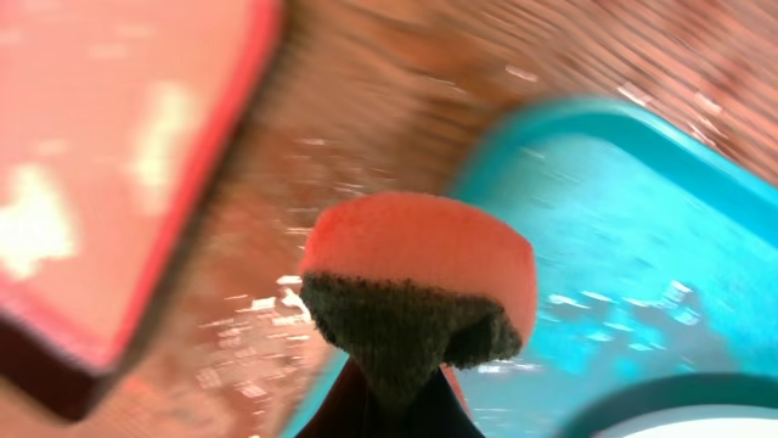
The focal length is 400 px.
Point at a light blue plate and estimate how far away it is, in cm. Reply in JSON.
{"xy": [647, 219], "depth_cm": 17.0}
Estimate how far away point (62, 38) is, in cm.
20.2
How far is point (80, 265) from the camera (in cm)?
23.9
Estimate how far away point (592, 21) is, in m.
0.160
